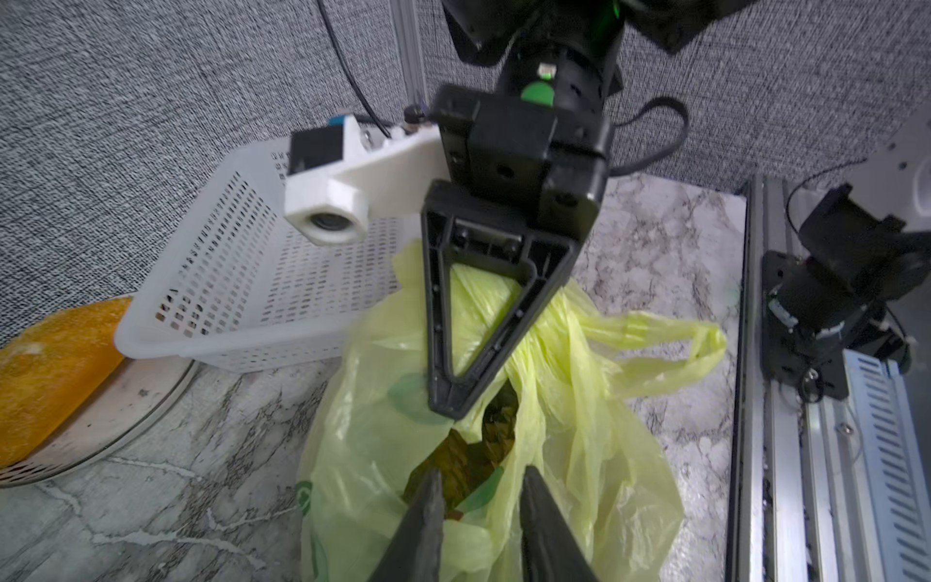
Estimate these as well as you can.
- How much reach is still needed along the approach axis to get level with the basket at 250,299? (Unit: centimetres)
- 29.7 centimeters
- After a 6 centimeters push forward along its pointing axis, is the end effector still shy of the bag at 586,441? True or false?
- false
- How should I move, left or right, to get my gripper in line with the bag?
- right
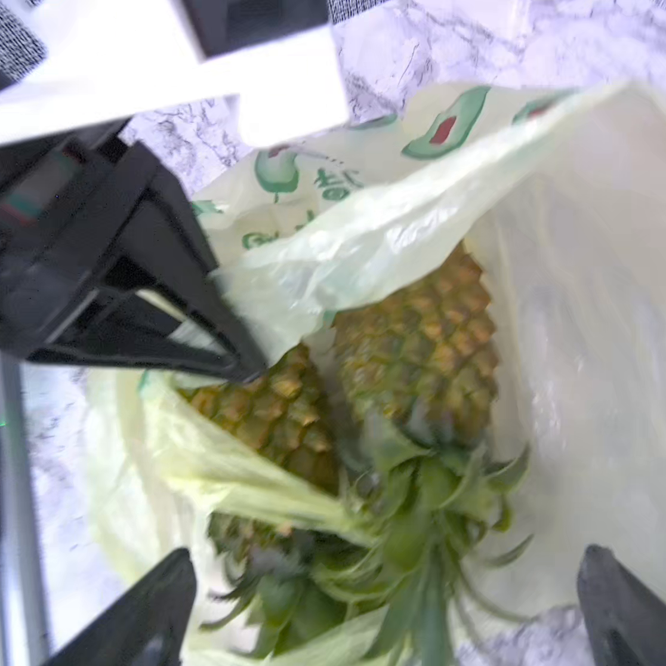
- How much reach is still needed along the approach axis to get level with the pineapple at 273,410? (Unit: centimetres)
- 10.4 centimeters
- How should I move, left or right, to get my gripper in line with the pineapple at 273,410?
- left
